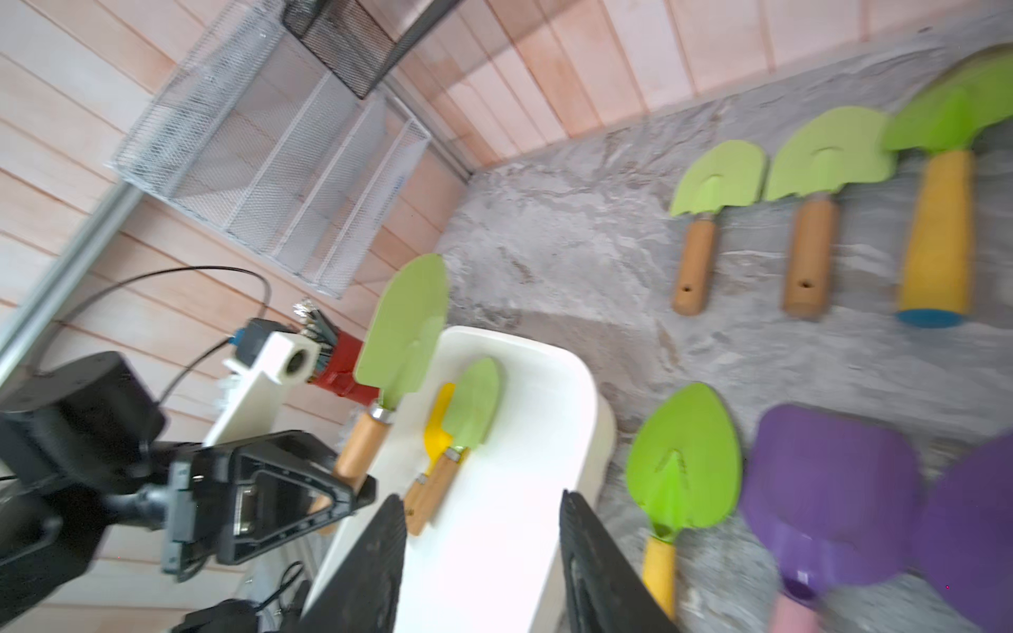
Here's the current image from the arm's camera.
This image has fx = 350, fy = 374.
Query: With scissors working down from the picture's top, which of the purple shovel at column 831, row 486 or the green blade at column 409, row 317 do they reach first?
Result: the green blade
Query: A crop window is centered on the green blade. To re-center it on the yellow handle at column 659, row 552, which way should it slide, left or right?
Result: right
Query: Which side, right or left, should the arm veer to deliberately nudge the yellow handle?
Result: right
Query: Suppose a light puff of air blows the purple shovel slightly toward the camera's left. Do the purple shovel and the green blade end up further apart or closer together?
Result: closer together
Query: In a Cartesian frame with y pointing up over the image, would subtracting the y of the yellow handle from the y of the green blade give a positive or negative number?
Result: positive
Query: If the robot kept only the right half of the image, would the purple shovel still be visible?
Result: yes
